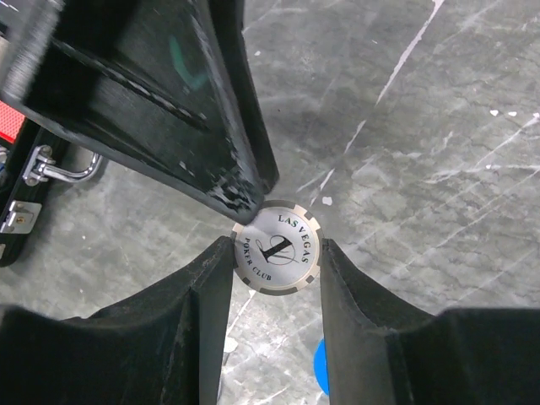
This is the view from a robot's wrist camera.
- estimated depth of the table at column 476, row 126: 23 centimetres.
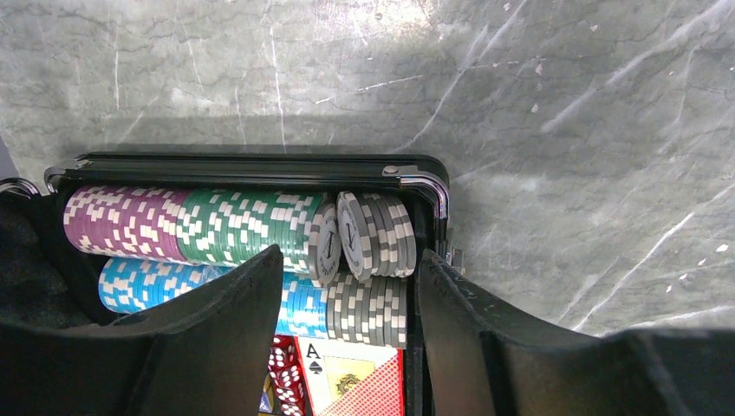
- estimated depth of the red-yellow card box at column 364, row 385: 23 centimetres.
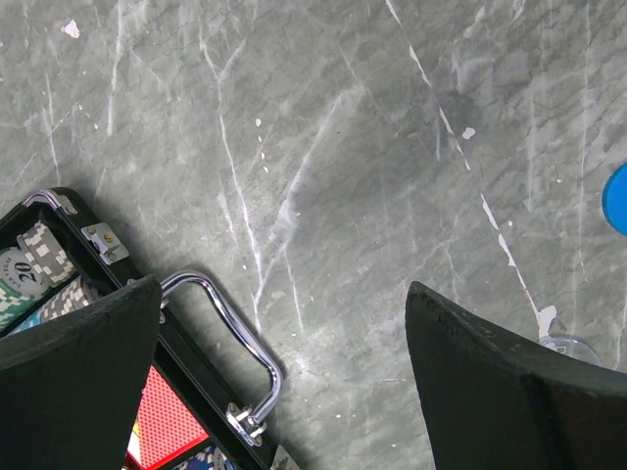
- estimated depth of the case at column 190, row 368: 27 centimetres.
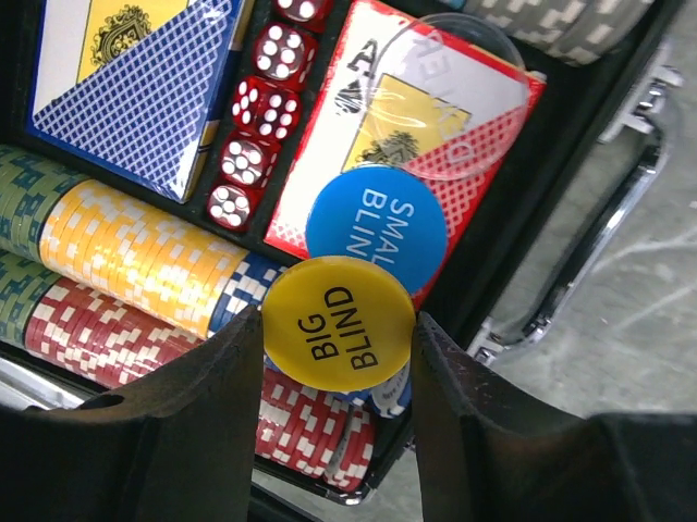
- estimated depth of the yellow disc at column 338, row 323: 14 centimetres.
